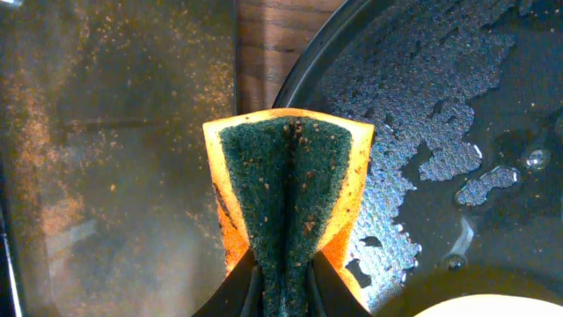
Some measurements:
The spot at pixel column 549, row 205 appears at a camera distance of 0.172m.
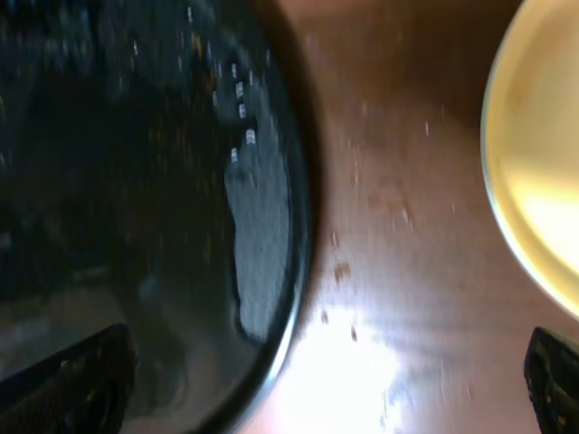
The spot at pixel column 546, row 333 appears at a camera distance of 0.084m.
